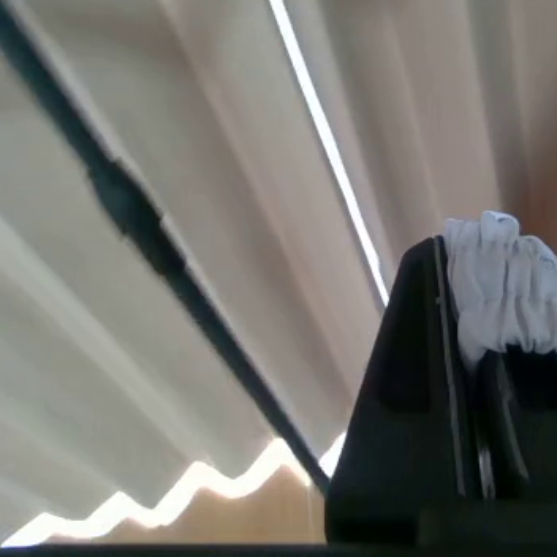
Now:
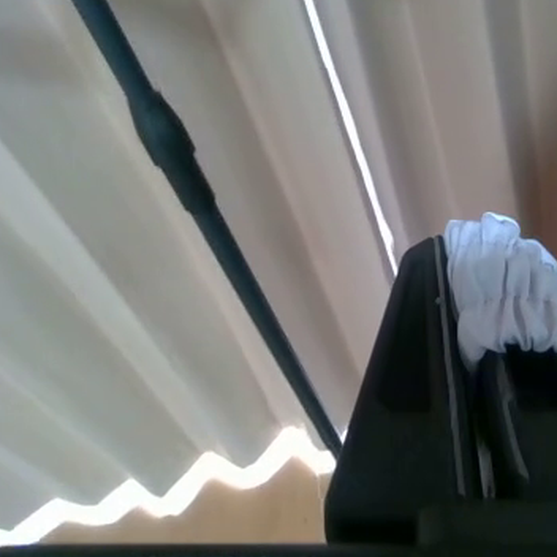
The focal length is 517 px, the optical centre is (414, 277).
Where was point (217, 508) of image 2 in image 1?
[208, 517]
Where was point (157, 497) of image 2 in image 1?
[147, 509]
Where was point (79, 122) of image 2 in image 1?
[46, 156]
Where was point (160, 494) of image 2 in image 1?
[150, 505]
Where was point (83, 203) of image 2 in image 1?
[54, 235]
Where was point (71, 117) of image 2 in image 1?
[37, 152]
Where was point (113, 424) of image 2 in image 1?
[98, 442]
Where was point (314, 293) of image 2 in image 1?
[298, 314]
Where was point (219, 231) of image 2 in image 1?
[191, 287]
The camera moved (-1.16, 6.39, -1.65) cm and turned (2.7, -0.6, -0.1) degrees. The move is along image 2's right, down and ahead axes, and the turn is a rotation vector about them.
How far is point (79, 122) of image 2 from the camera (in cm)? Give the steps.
Same point in image 1: (46, 156)
Lens distortion: too large to triangulate
Depth by eye ≈ 52.6 cm
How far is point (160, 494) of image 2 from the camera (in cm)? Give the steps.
Same point in image 1: (150, 505)
Lens distortion: small
Corrected for the turn = (150, 505) rotated by (-2.7, 0.6, 0.1) degrees = (151, 533)
Parallax in y = 533 - 494 = 39 px
Pixels from centre = 533 - 277 = 256 px
Depth = (focal length * move down - pixels from centre * move ahead) / parallax = (517 * 6.39 - 256 * (-1.65)) / 39 = (3303.63 - (-422.4)) / 39 = 3726.03 / 39 = 95.5 cm
